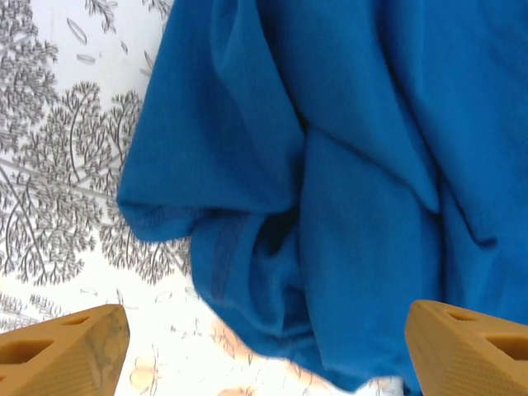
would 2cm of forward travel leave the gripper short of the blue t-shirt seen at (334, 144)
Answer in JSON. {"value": true}
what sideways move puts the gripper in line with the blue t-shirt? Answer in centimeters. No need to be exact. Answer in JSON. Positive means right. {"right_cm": 2}
